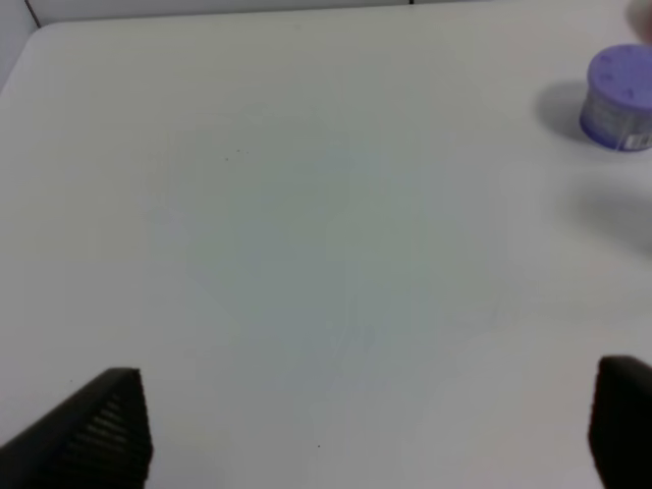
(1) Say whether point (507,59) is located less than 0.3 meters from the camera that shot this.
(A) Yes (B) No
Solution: (B) No
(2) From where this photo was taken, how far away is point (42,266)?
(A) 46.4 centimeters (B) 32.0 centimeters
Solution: (A) 46.4 centimeters
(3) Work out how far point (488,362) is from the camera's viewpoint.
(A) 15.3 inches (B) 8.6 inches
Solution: (A) 15.3 inches
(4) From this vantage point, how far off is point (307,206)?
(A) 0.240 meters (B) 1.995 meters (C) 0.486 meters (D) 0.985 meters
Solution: (C) 0.486 meters
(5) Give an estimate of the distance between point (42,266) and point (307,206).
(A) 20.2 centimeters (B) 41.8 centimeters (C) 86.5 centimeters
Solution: (A) 20.2 centimeters
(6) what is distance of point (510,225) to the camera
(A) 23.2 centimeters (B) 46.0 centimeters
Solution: (B) 46.0 centimeters
